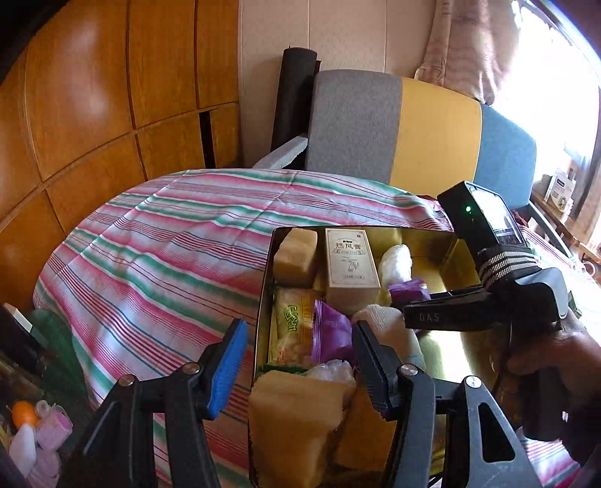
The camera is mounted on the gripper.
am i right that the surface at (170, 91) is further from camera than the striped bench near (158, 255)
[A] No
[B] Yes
[B]
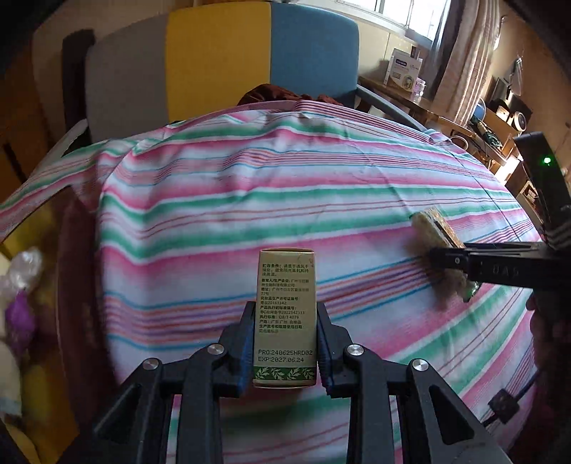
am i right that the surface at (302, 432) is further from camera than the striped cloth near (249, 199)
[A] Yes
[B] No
[B]
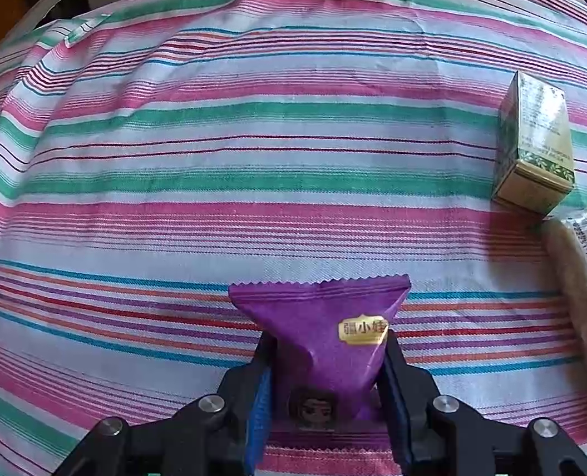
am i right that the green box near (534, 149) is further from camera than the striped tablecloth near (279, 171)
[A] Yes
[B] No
[B]
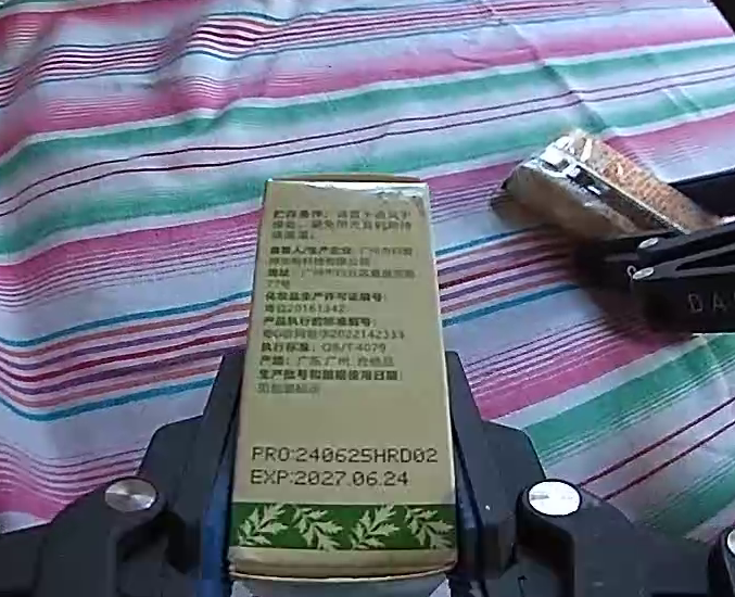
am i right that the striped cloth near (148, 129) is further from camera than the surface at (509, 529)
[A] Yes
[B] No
[A]
